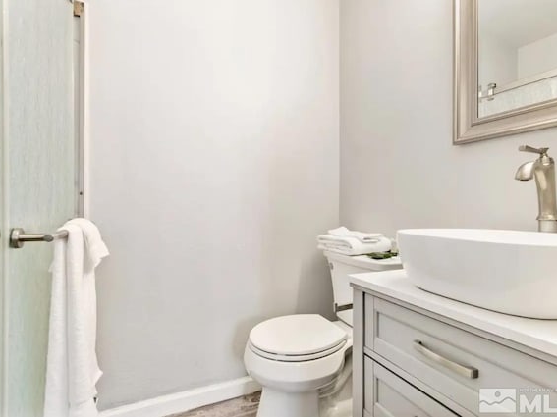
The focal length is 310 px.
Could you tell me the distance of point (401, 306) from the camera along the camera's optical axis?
0.74 m

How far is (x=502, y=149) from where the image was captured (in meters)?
1.04

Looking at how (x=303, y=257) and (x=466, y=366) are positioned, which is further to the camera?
(x=303, y=257)

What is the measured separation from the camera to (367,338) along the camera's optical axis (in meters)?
0.84

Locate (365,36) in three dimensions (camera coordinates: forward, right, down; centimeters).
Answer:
(162, 45, -90)

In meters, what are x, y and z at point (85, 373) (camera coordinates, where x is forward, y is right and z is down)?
(0.81, -0.52, 0.45)

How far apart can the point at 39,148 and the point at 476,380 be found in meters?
1.23

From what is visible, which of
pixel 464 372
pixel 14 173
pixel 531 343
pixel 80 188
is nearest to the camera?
pixel 531 343

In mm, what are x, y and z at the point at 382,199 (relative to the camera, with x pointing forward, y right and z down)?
(1521, 507, -43)

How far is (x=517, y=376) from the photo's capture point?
528mm

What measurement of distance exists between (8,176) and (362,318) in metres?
0.96

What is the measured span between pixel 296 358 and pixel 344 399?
17.6 inches

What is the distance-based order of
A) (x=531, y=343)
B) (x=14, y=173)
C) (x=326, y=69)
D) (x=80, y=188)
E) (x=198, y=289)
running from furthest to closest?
(x=326, y=69)
(x=198, y=289)
(x=80, y=188)
(x=14, y=173)
(x=531, y=343)

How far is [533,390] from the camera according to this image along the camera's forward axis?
0.51m

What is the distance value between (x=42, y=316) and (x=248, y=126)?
1169mm

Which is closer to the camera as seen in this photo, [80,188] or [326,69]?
[80,188]

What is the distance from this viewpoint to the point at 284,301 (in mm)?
1706

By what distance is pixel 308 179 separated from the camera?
1769mm

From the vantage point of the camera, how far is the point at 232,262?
5.15ft

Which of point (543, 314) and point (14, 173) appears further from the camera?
point (14, 173)

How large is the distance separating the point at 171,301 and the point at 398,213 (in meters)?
1.14

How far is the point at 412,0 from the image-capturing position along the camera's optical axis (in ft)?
4.45

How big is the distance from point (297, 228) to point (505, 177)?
3.19ft
